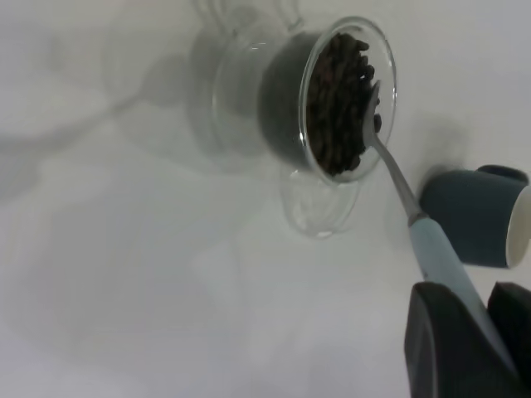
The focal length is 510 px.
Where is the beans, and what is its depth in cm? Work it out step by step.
Pixel: (332, 109)
Opposite edges: (329, 174), (346, 33)
Size in pixels = √((346 - 329)² + (174 - 33)²) = 142 px
True size ≈ 7.5 cm
Depth = focal length × true size / size in pixels = 510 × 7.5 / 142 = 26.9 cm
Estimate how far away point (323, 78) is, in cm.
26.4
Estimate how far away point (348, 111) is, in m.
0.286
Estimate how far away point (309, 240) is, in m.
0.403
